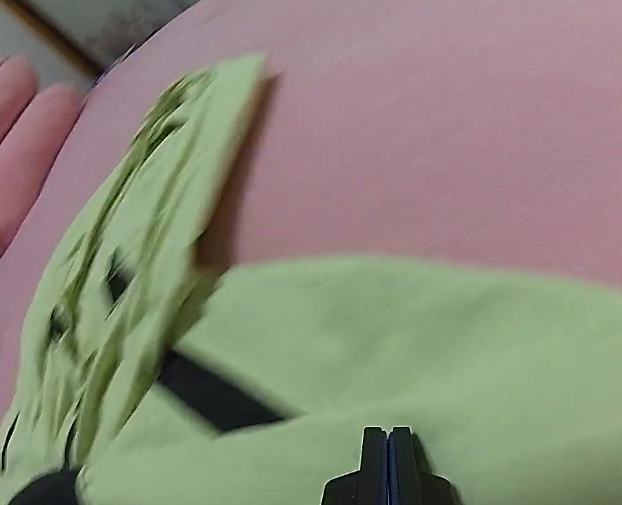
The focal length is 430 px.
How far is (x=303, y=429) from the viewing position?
0.129 metres

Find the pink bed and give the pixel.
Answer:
(502,68)

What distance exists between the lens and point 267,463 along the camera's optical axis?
129mm

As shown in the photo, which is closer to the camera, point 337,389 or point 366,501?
point 366,501

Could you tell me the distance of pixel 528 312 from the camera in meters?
0.110

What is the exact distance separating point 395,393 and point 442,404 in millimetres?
16

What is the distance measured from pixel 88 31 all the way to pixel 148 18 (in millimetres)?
396

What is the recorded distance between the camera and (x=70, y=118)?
1.242 meters

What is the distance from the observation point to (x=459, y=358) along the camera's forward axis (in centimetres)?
11.5

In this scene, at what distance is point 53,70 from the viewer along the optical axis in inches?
77.62

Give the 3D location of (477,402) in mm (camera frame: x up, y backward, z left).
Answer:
(-40, -103, -45)

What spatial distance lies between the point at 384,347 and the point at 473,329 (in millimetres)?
29

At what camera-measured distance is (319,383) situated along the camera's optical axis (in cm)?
13.8

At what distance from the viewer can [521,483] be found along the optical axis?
83 millimetres

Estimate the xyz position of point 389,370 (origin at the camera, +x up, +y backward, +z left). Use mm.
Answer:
(-36, -126, -24)

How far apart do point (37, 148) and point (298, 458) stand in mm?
1384
